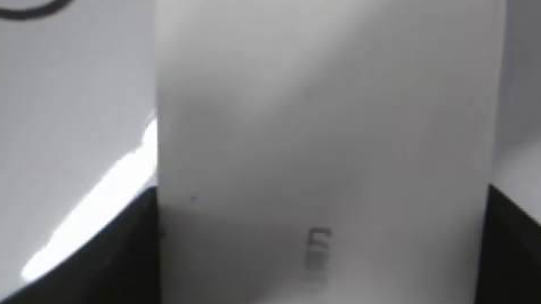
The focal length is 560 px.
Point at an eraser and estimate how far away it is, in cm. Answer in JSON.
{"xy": [330, 78], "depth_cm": 9.9}
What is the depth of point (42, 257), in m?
0.172
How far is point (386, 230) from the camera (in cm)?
10.3
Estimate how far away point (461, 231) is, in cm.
10.3
